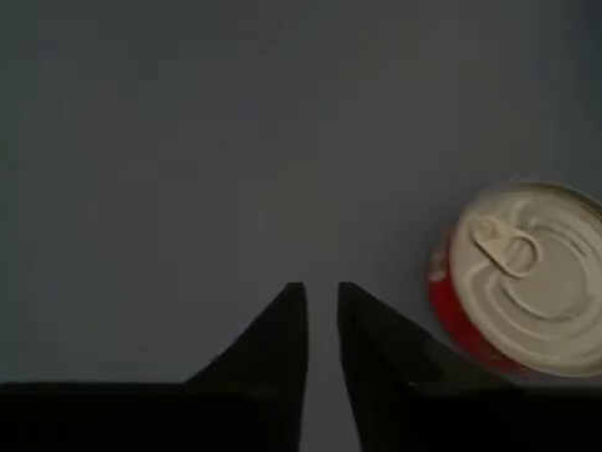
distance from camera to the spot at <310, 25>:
256 millimetres
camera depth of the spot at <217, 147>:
223 millimetres
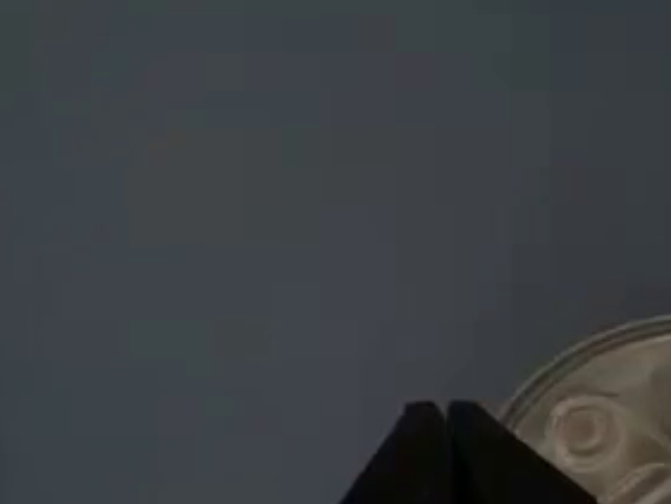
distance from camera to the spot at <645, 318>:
147 millimetres
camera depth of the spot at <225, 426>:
205 millimetres
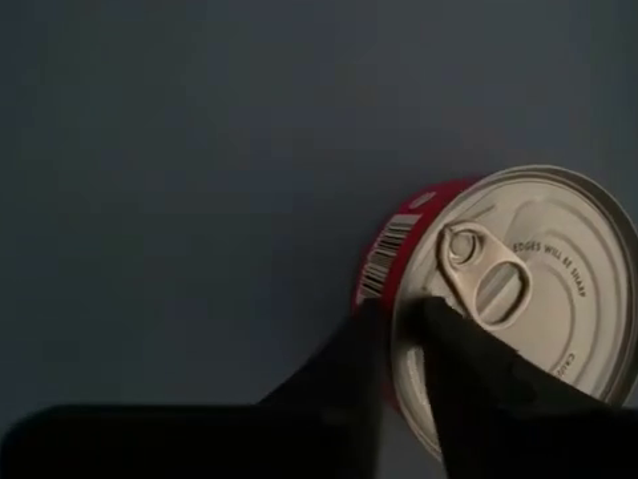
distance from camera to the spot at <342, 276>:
123 millimetres
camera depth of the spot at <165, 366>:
114 millimetres
